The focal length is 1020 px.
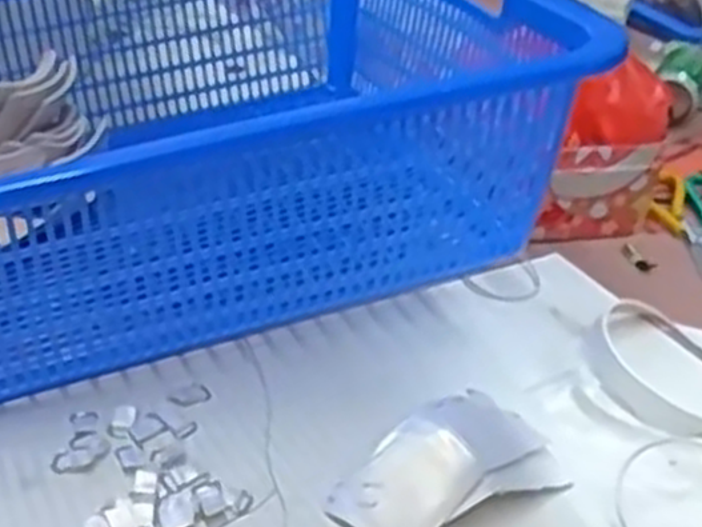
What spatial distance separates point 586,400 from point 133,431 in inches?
11.34

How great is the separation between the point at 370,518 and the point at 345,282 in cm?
15.9

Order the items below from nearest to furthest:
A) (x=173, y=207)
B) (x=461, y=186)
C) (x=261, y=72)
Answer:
(x=173, y=207) < (x=461, y=186) < (x=261, y=72)

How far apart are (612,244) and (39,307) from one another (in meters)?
0.609

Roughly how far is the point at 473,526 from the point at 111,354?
23.4cm

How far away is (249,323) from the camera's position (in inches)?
25.53

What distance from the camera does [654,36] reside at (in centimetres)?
145.1

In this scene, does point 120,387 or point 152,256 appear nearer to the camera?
point 152,256

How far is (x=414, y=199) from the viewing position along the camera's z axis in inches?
24.84

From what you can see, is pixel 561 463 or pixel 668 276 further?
pixel 668 276

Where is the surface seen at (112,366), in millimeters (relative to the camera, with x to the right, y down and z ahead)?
(-148, 64, 627)

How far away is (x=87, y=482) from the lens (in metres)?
0.571

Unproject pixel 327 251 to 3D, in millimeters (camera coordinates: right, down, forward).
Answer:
(-15, -7, 629)

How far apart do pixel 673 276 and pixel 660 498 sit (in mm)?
418

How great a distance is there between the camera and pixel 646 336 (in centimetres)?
74.5

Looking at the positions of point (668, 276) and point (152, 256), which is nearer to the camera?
point (152, 256)

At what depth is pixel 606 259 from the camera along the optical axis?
0.999 m

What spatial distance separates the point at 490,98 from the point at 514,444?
0.199 m

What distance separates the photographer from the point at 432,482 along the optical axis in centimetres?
56.3

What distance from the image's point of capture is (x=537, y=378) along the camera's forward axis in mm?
688

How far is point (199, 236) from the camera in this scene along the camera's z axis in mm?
582

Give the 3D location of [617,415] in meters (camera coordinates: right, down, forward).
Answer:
(0.166, 0.095, 0.668)

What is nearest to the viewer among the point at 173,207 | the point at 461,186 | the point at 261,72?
the point at 173,207
